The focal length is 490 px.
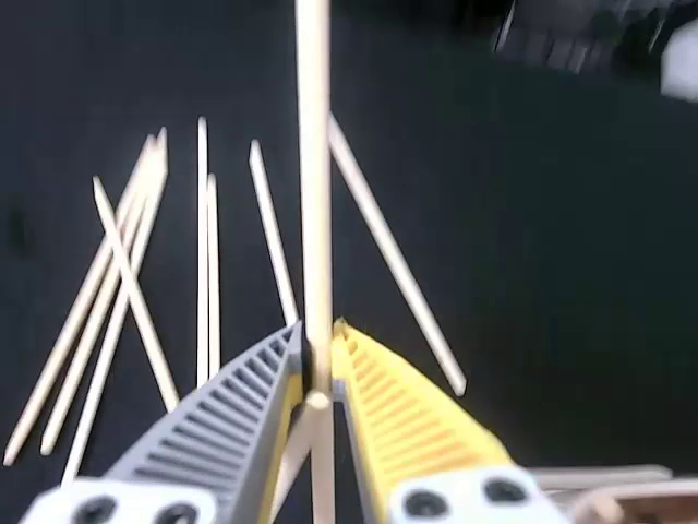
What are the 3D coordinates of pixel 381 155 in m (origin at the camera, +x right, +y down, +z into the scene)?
(0.030, -0.067, 0.334)

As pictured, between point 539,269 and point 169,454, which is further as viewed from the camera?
point 539,269

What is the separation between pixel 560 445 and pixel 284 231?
0.202m

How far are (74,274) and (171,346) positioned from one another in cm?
7.7

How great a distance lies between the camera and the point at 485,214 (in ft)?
1.071

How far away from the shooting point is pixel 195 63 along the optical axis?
35.4cm

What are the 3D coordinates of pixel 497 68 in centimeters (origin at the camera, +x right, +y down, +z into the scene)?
(11.6, -13.6, 36.1)

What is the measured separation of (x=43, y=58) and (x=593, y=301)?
1.343 ft

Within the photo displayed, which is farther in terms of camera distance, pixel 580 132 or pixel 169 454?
pixel 580 132

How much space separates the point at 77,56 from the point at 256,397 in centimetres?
35.2

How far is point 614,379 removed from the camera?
0.292m

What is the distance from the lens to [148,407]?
27.3 centimetres

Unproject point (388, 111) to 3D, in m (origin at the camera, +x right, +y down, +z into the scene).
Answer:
(0.036, -0.099, 0.344)

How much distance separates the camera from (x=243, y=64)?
0.355 metres

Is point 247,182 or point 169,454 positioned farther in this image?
point 247,182

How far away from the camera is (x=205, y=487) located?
0.255 feet

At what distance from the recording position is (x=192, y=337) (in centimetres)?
28.8

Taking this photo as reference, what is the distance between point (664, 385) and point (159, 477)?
0.309 metres

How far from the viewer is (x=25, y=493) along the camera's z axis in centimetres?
25.5

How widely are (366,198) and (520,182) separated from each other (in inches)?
4.17

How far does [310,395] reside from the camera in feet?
0.430
